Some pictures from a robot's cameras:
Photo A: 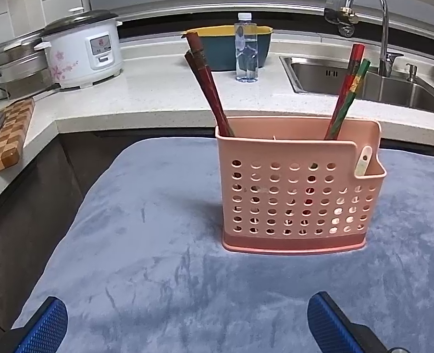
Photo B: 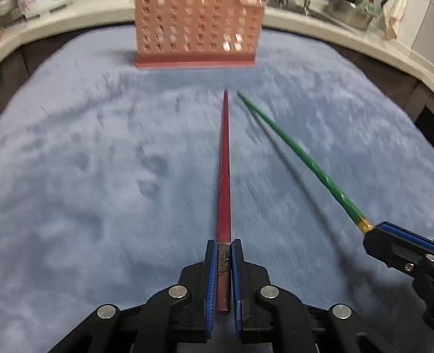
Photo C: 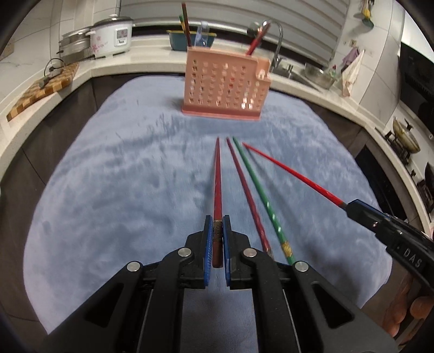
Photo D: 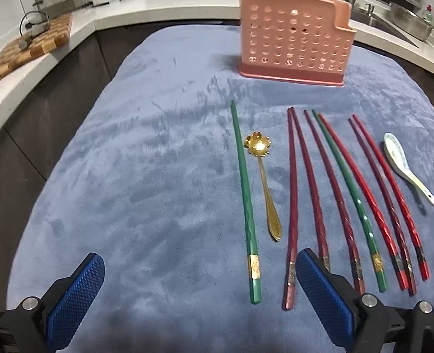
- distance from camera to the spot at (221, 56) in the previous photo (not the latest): 9.8 inches.
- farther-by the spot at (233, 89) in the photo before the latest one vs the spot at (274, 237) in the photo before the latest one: 4.5 inches.
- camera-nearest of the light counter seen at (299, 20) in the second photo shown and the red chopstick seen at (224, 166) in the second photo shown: The red chopstick.
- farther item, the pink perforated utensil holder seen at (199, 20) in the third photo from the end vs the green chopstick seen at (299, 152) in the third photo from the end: The pink perforated utensil holder.
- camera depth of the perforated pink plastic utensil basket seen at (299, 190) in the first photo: 11.5 inches.
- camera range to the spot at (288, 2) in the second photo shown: 34.9 inches.
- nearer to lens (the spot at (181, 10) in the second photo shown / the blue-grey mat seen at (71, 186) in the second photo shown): The blue-grey mat seen at (71, 186) in the second photo shown.
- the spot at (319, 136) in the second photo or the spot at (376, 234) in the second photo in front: The spot at (376, 234) in the second photo.
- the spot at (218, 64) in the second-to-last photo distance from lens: 10.3 inches.
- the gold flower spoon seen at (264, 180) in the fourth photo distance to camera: 9.0 inches.
